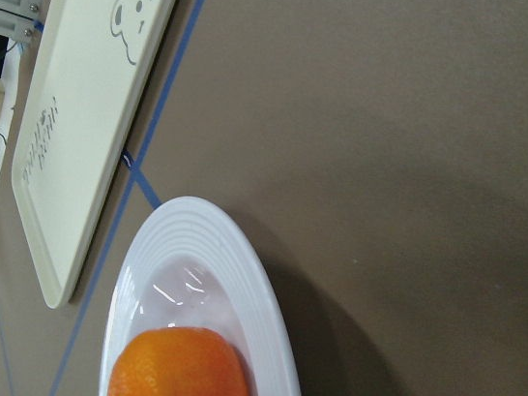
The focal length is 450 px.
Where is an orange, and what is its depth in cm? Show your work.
Pixel: (177, 390)
Edges: (108, 385), (246, 385)
Apparent size = 246 - 108 = 138 px
Real size ≈ 5.6 cm
Depth = focal length · real size / apparent size = 450 · 5.6 / 138 = 18.3 cm
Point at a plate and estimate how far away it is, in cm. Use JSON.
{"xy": [191, 271], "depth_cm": 21.8}
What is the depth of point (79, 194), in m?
0.424
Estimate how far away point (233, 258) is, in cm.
17.7
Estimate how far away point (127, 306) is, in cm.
26.5
